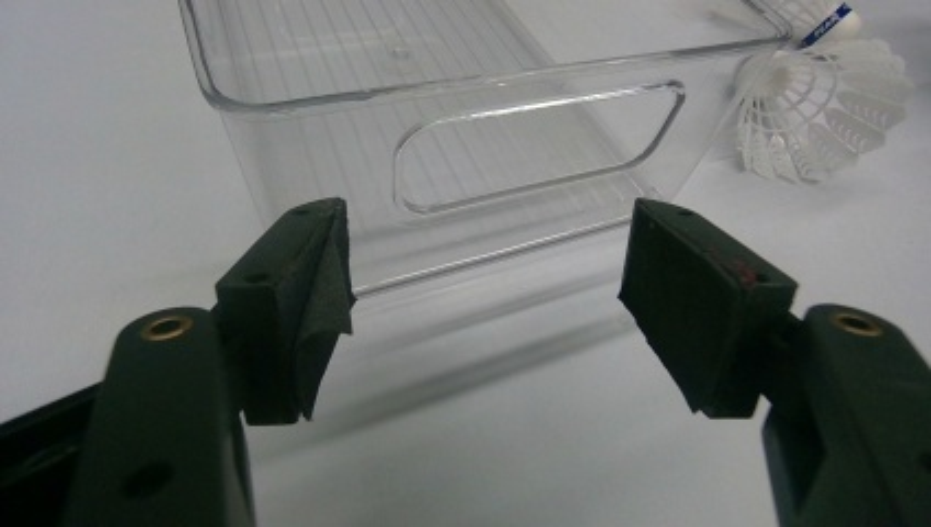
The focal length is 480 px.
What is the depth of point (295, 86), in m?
0.217
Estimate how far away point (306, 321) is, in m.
0.085
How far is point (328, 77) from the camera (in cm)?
22.4
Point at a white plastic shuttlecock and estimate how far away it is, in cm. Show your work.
Location: (822, 104)
Opposite edges: (825, 42), (825, 172)
Apparent size = 172 - 42 = 130 px
Actual size ≈ 5.8 cm
Depth = focal length · actual size / apparent size = 480 · 5.8 / 130 = 21.4 cm
